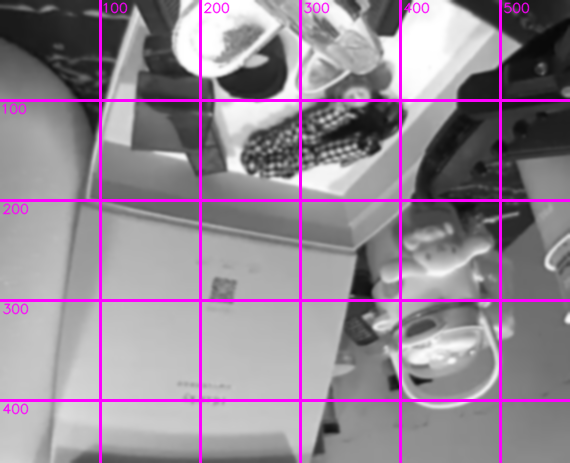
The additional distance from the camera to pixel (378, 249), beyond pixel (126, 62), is 6 inches.
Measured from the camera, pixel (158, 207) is 13 inches away.
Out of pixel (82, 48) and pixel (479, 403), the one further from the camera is pixel (479, 403).
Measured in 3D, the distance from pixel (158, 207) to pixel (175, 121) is 4 inches.
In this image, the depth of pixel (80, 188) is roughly 11 inches.
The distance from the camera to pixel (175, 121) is 10 inches.
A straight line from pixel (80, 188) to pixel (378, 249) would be 10 inches long.
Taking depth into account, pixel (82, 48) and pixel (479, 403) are 26 inches apart.
